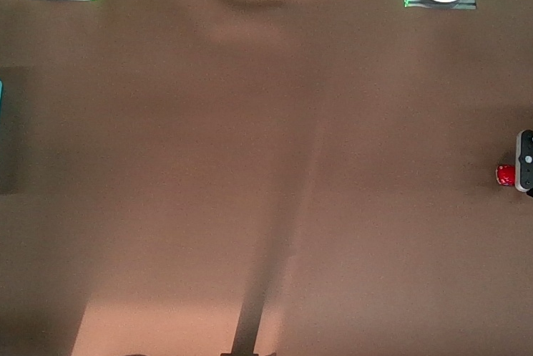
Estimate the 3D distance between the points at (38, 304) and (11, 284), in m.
0.08
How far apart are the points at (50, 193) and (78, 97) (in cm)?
24.9
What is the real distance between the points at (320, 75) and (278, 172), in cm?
27.7
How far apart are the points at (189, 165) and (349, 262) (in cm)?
42.7
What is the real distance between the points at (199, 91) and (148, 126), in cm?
15.4
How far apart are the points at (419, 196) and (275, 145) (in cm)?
35.5
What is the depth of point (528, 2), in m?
1.25
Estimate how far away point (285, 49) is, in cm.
119.9
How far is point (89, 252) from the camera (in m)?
1.04
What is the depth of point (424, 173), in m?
1.09
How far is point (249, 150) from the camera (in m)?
1.12
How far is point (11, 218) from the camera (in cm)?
106.5
